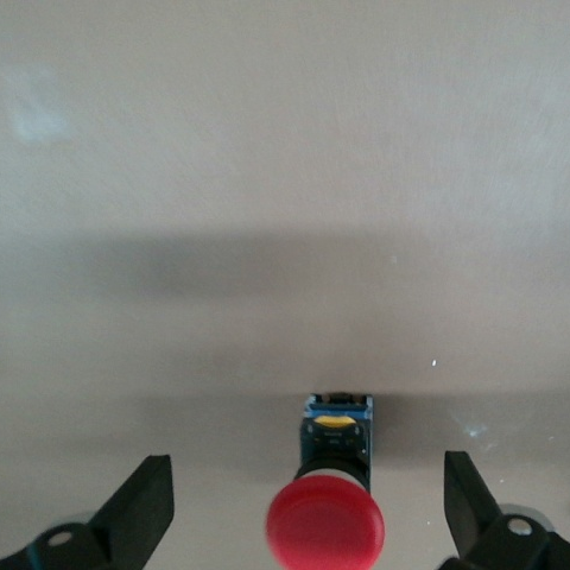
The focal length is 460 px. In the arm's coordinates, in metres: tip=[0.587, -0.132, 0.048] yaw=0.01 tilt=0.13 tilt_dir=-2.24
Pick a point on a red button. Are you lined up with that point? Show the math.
Red button: pixel (325, 530)
Where the gripper would land: (310, 464)
Gap right in the picture ≈ 0.008 m
Gap up in the picture ≈ -0.007 m
Picture right, in the arm's axes = (cos(yaw), sin(yaw)) = (cos(0.01), sin(0.01)) = (1.000, 0.010)
Picture up, in the arm's axes = (-sin(yaw), cos(yaw)) = (-0.010, 1.000)
Move = gap right · picture right + gap up · picture up = 0.008 · (1.000, 0.010) + (-0.007) · (-0.010, 1.000) = (0.008, -0.007) m
New position = tip + move = (0.587, -0.132) + (0.008, -0.007) = (0.595, -0.139) m
Length of the move = √(0.008² + (-0.007)²) = 0.011 m
Lined up (within 0.02 m)? 0.011 < 0.02, so yes
